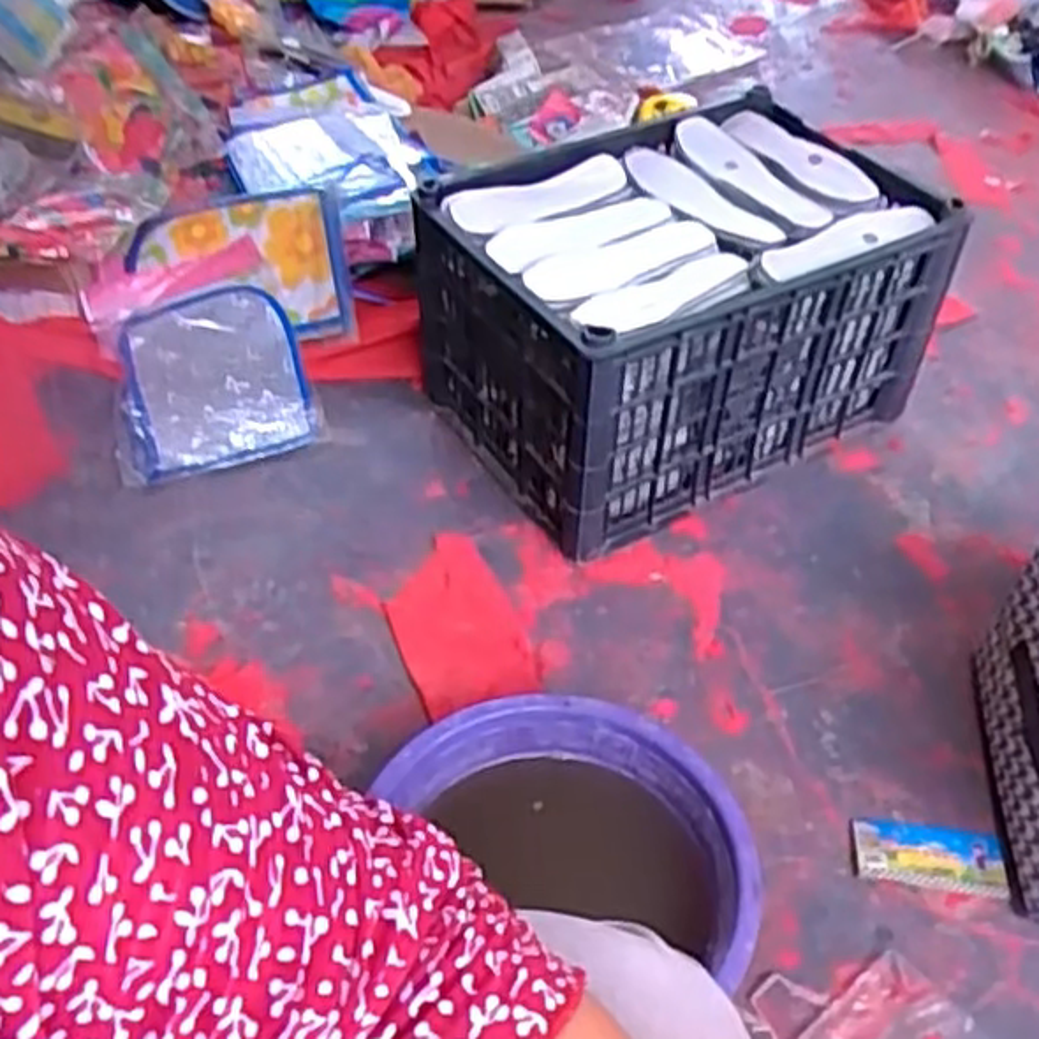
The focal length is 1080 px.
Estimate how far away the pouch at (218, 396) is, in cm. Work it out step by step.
Opposite edges: (120, 410), (317, 410)
True span ≈ 25.1 cm
Apparent span = 317 − 120 = 197 px
Distance = focal length × true span / apparent span = 1080 × 25.1 / 197 = 137.6 cm
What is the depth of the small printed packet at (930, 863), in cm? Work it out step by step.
Opposite edges: (852, 847), (1004, 866)
True span ≈ 12.8 cm
Apparent span = √((1004 − 852)² + (866 − 847)²) = 153 px
Distance = focal length × true span / apparent span = 1080 × 12.8 / 153 = 90.4 cm
